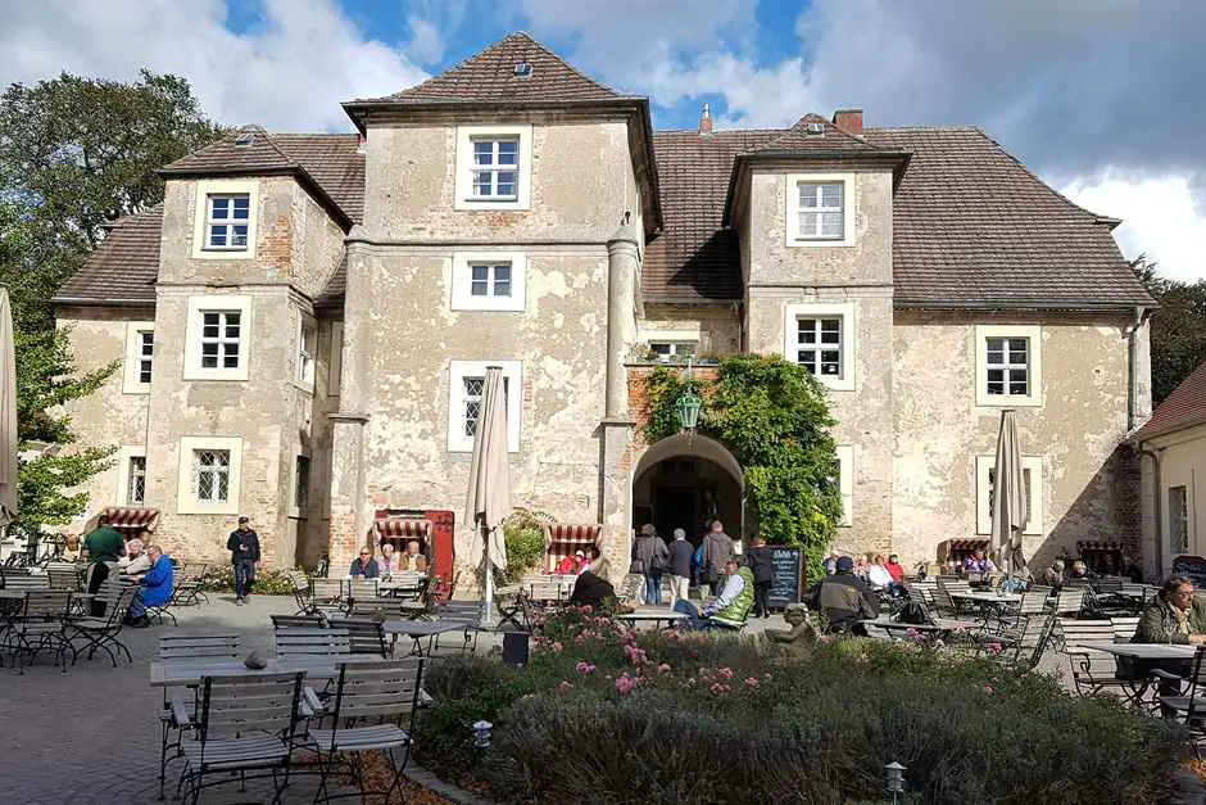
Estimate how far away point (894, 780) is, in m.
6.24
